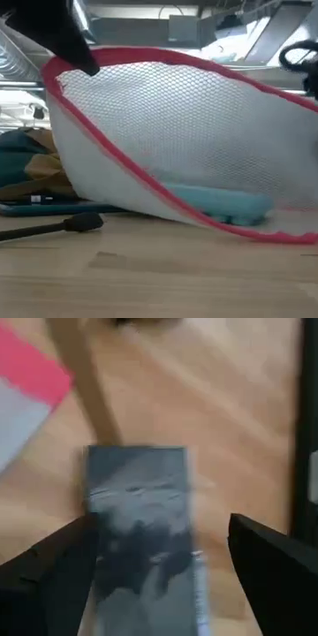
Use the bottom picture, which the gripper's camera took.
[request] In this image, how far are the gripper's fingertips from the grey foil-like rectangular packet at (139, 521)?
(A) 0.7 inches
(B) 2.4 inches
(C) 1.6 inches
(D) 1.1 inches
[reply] C
